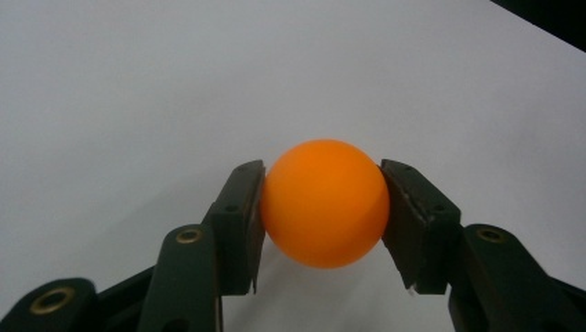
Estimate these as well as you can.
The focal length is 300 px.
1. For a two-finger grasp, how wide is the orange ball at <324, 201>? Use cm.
4
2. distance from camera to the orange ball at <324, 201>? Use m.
0.08
